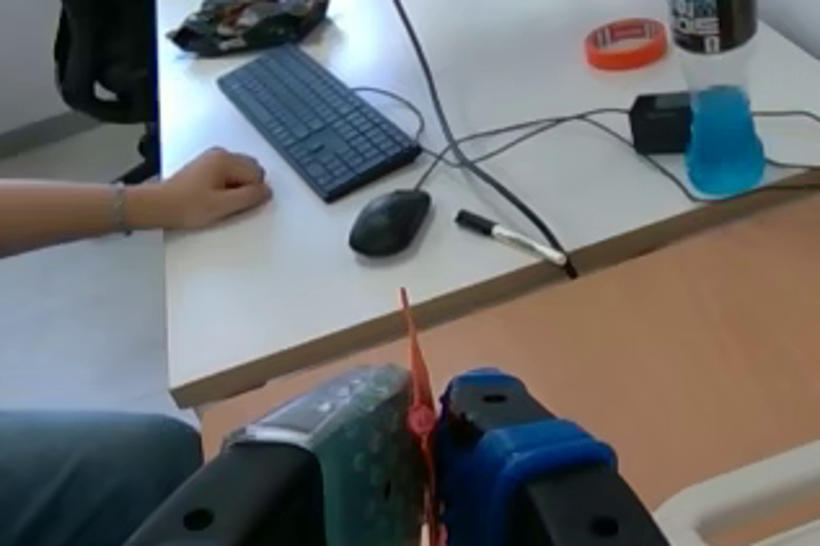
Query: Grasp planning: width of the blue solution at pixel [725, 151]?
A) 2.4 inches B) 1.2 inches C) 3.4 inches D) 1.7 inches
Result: A)
